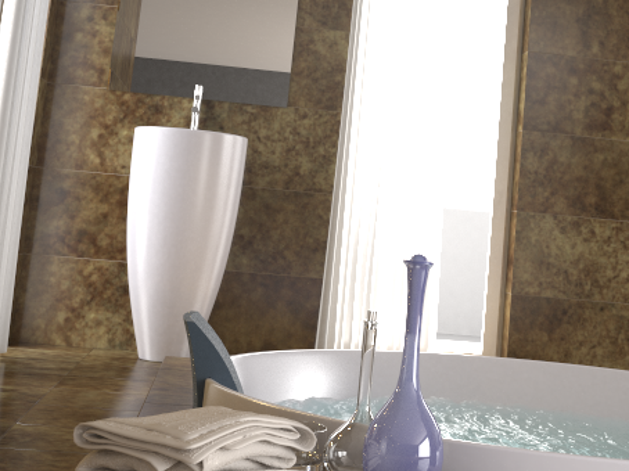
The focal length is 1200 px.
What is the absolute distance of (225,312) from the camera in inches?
205

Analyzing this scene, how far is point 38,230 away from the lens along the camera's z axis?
16.9ft

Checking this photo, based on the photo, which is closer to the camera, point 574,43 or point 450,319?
point 574,43

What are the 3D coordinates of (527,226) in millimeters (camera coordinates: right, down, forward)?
(934, -41, 5289)

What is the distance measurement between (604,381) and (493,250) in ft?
5.26

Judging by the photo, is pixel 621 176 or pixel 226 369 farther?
pixel 621 176

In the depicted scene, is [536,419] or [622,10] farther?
[622,10]

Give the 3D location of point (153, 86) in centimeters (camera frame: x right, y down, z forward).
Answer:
(-69, -64, 516)

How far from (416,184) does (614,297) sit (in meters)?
1.01

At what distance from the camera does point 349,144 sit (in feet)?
17.0

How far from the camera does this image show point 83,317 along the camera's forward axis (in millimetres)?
5162

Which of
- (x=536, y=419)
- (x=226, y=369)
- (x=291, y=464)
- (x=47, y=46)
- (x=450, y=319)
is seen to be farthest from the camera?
(x=450, y=319)

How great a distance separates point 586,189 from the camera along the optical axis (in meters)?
5.31

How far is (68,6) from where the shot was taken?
5.14m

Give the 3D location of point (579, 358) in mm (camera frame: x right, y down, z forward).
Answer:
(1155, 523, 5312)

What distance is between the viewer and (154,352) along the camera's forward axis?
4860 millimetres

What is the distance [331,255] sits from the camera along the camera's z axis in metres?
5.18

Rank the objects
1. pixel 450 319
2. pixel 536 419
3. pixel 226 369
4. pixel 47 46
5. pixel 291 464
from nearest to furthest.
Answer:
pixel 291 464 < pixel 226 369 < pixel 536 419 < pixel 47 46 < pixel 450 319

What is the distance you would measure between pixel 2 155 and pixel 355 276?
1.70 meters

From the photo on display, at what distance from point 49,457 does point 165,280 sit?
6.26ft

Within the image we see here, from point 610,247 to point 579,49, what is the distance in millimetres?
890

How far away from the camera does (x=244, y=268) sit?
5.21 metres

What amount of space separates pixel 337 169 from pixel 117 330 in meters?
1.12
